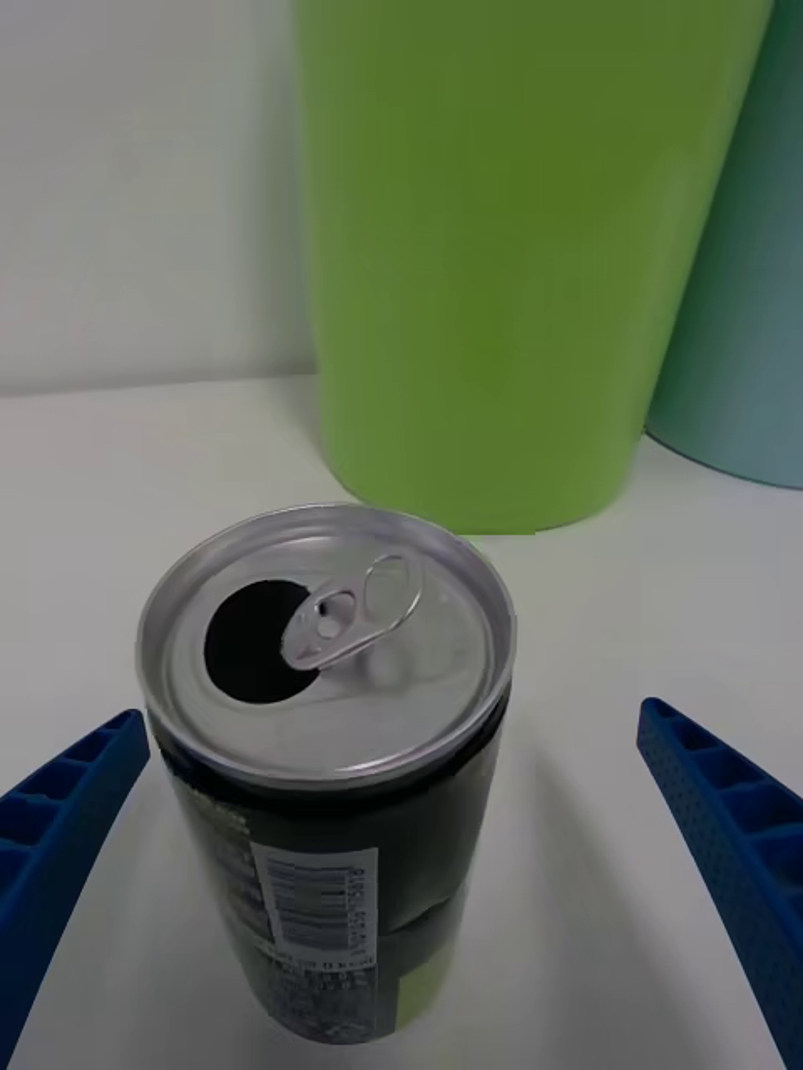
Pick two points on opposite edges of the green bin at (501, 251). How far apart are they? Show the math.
Actual size ≈ 14.2 cm
Opposite edges: (308, 267), (690, 267)
Size in pixels = 690 - 308 = 382 px
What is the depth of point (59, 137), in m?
0.30
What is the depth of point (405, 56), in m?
0.18
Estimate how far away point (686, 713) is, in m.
0.21
